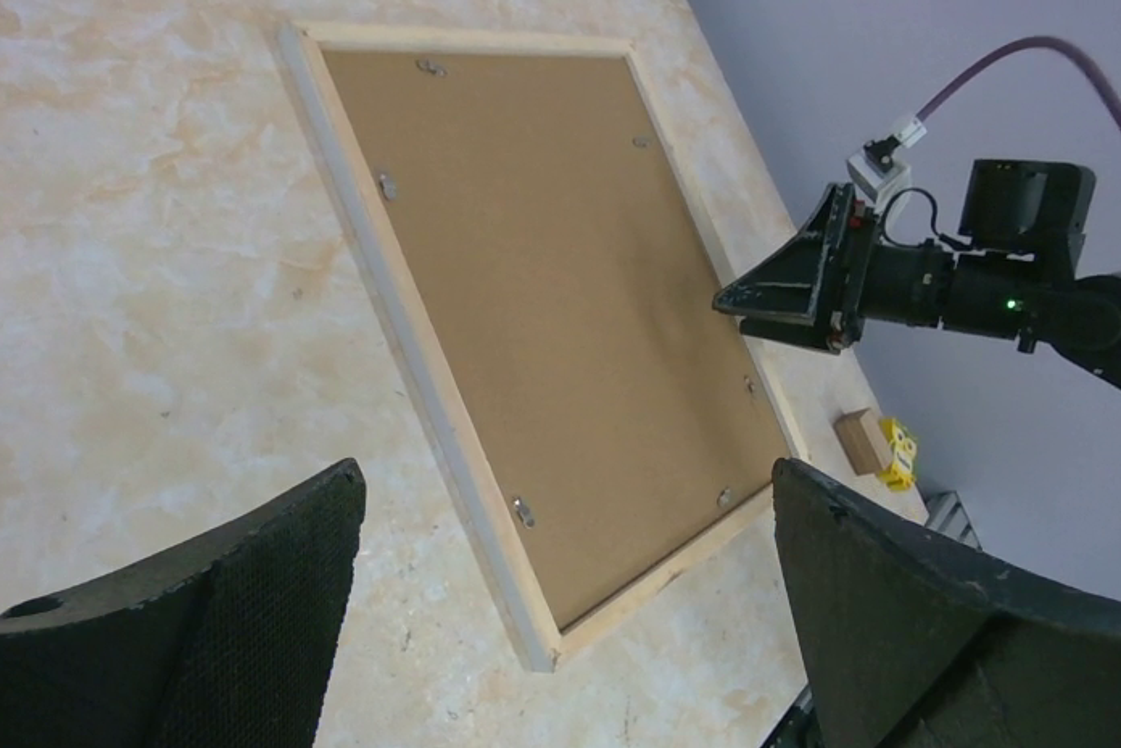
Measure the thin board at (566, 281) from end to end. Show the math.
True size ≈ 41.5 cm
Edge pixels: (472, 55), (677, 549)
Apparent size = √((677 − 472)² + (549 − 55)²) = 535 px
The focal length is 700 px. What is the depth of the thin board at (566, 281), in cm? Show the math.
Distance from the camera = focal length × true size / apparent size = 700 × 41.5 / 535 = 54.3 cm
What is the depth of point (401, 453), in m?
0.424
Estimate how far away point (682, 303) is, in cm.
61.4
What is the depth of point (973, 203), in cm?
47.3
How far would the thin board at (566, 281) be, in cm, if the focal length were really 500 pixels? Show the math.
Distance from the camera = focal length × true size / apparent size = 500 × 41.5 / 535 = 38.8 cm
